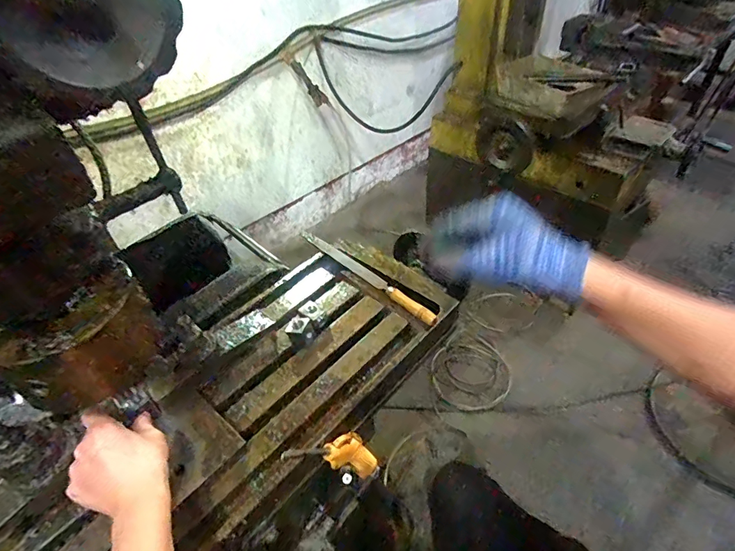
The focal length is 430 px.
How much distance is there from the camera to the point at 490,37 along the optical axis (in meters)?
1.43

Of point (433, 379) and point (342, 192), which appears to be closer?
point (433, 379)

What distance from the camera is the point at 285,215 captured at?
2.08m

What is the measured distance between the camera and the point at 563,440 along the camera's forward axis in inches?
54.55

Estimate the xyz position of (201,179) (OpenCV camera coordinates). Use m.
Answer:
(-0.645, -0.375, 1.691)

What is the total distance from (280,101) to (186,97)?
398 millimetres

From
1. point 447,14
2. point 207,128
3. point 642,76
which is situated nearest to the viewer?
point 642,76

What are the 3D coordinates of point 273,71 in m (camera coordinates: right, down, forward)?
(-0.359, -0.778, 1.657)

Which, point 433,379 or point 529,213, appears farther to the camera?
point 433,379

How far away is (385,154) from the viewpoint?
7.779ft

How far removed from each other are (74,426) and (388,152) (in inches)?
85.09

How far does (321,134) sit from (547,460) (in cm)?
161.9

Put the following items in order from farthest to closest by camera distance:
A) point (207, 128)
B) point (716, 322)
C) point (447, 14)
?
point (447, 14) > point (207, 128) > point (716, 322)

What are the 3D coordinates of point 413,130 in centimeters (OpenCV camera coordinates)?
(24.3, -77.3, 231.6)

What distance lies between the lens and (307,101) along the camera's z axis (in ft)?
6.17

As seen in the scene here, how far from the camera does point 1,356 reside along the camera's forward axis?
1.061ft

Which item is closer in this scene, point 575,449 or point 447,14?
point 575,449

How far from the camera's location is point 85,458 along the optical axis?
15.25 inches

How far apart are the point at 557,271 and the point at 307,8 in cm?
179.3

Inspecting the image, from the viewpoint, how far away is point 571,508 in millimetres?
1300

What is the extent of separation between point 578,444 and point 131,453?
1363 mm

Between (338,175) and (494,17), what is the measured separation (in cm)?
105.2

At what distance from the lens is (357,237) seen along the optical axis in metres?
2.35
